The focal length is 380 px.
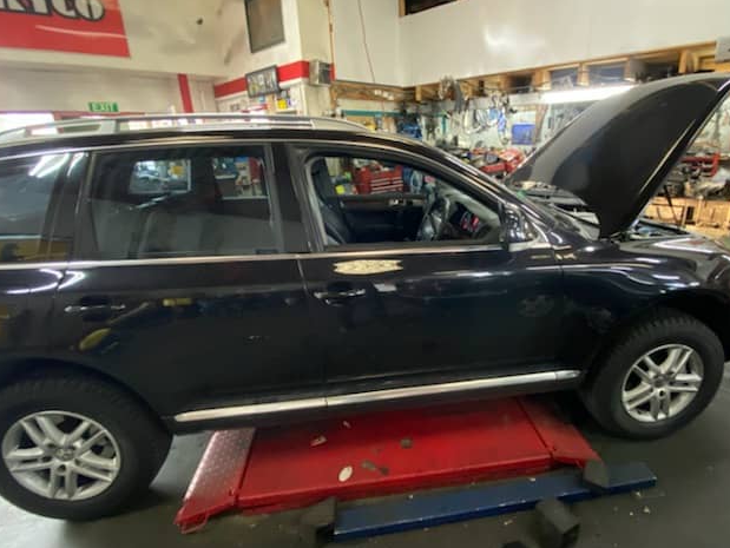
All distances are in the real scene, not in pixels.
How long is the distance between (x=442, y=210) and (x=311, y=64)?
3960mm

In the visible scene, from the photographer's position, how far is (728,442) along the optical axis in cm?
187

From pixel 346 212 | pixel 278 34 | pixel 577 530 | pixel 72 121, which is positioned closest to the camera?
pixel 577 530

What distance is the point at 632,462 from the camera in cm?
174

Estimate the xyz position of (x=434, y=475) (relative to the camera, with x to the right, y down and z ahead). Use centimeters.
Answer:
(34, 93, 177)

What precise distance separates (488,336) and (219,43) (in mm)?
7373

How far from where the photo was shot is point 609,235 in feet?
5.64

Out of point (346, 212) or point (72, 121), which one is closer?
point (72, 121)

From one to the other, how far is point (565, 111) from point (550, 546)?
4.87 meters

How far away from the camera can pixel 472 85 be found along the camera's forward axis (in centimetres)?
540

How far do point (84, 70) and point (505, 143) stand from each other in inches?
260

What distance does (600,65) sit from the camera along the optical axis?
403 cm

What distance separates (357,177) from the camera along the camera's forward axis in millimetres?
5295

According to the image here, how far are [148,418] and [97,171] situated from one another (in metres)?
1.03

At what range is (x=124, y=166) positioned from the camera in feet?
5.27

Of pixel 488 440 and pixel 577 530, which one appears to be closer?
pixel 577 530

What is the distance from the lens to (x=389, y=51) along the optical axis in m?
5.93

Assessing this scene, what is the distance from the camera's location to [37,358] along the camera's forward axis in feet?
5.24

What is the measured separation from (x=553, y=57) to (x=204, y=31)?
5.83 metres

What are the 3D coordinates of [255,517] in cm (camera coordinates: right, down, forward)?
(-47, 108, 180)

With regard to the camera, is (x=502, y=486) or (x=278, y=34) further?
(x=278, y=34)

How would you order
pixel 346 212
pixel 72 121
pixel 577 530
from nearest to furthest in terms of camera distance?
1. pixel 577 530
2. pixel 72 121
3. pixel 346 212

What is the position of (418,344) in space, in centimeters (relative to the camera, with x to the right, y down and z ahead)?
(25, 31, 170)
